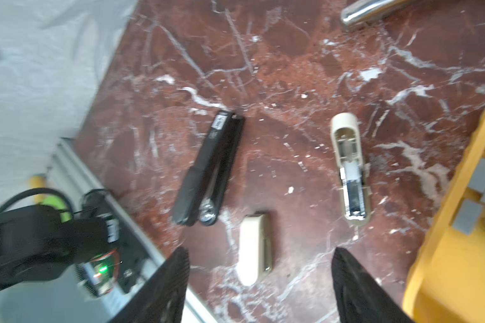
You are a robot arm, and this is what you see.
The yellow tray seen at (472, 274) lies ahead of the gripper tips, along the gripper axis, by 4.6 centimetres.
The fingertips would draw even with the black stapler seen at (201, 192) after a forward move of 14.3 centimetres.
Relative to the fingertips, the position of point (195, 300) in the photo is lower.
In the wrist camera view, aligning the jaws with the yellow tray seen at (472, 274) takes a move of 18.1 centimetres right and 9.0 centimetres down.
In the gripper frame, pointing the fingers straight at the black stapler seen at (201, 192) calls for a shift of 6.6 centimetres left and 8.8 centimetres down.
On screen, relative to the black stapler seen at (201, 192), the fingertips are lower.
